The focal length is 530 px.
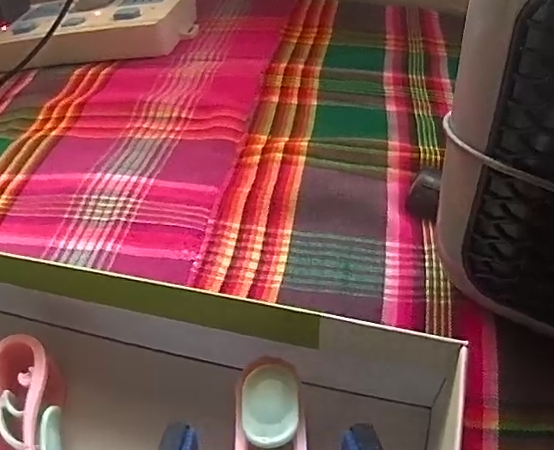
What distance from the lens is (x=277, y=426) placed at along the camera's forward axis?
11.9 centimetres

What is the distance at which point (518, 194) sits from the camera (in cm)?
13.1

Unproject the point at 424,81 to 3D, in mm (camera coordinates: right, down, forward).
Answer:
(85, -85, 292)

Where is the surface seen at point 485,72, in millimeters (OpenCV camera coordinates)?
(52, -40, 123)

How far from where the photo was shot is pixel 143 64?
0.320 metres

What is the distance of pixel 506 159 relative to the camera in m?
0.128

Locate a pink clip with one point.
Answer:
(20, 410)

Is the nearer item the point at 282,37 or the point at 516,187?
the point at 516,187

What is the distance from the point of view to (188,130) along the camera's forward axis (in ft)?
0.852

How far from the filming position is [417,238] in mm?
200

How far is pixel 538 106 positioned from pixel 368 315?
0.089 m

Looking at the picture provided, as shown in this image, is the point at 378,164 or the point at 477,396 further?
the point at 378,164

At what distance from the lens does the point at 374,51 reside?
0.319 meters

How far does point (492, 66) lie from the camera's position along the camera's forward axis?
12.1 centimetres

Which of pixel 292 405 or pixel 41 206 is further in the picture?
pixel 41 206

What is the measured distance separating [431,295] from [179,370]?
0.292 feet

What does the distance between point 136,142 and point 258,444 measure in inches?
6.99

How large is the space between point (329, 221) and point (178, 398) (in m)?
0.092
